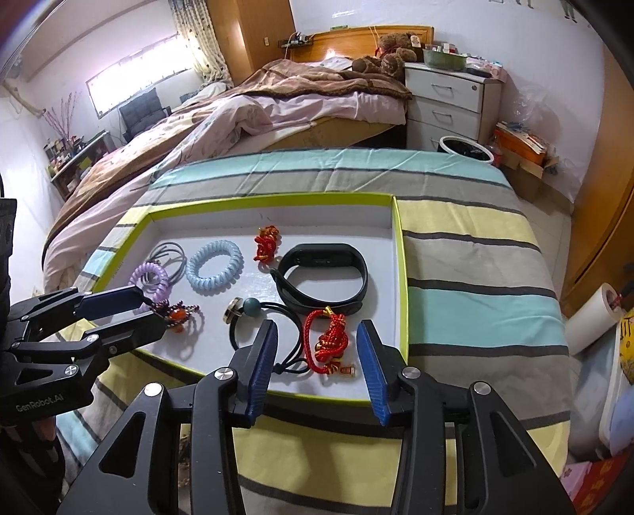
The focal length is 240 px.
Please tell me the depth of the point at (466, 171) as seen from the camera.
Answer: 24.3 cm
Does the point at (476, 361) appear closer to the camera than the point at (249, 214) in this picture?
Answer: yes
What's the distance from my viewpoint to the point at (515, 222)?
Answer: 18.3 cm
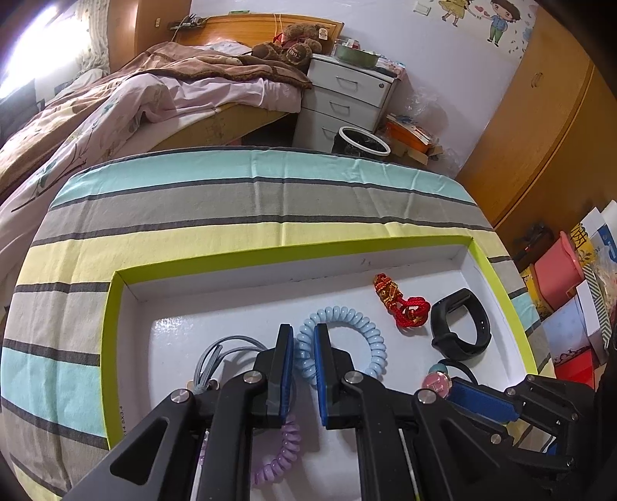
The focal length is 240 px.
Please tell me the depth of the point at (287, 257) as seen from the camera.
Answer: 13.4 cm
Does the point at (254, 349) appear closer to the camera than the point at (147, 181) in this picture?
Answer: yes
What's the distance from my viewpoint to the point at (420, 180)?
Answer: 27.8 cm
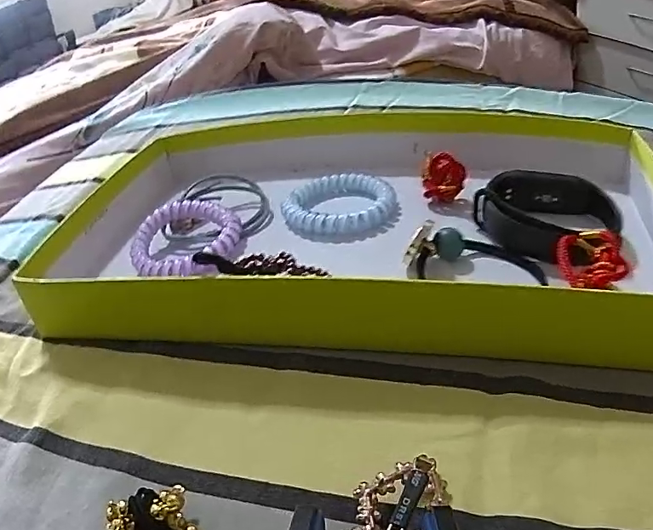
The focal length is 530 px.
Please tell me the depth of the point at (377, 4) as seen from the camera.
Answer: 101.9 cm
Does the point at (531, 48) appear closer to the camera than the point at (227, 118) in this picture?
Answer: no
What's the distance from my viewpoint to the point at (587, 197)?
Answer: 22.5 cm
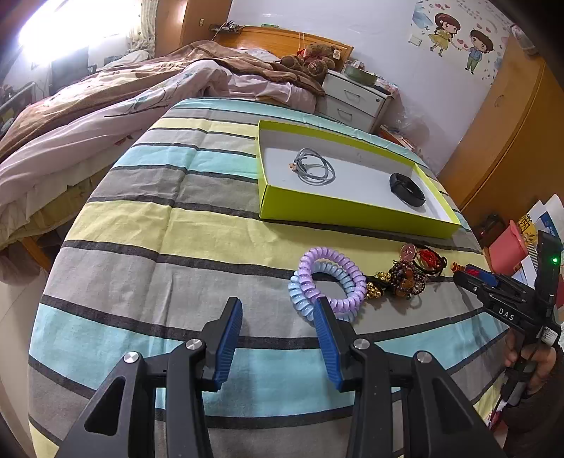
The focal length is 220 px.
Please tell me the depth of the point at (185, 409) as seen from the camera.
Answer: 4.5 cm
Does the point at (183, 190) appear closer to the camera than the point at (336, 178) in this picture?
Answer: yes
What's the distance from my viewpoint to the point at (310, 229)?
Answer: 18.9 cm
